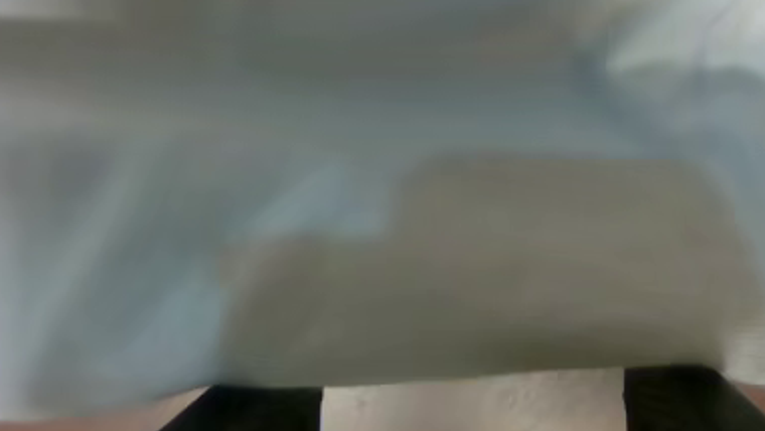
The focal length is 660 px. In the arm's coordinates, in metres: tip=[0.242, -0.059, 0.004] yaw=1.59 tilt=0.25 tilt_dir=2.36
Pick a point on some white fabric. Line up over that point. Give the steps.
White fabric: at (337, 101)
Where the gripper would land: (452, 313)
Error right in the picture: about -0.018 m
Error up in the picture: about 0.037 m
Picture right, in the arm's axes = (cos(yaw), sin(yaw)) = (cos(1.59), sin(1.59)) = (-0.019, 1.000)
Picture up, in the arm's axes = (-sin(yaw), cos(yaw)) = (-1.000, -0.019)
Move = error right * picture right + error up * picture up = -0.018 * (-0.019, 1.000) + 0.037 * (-1.000, -0.019) = (-0.037, -0.019) m
Goal = tip + move = (0.242, -0.059) + (-0.037, -0.019) = (0.205, -0.078) m
Distance to move = sqrt((-0.037)^2 + (-0.019)^2) = 0.042 m
Lined up already (within 0.02 m)? 0.042 >= 0.02, so no
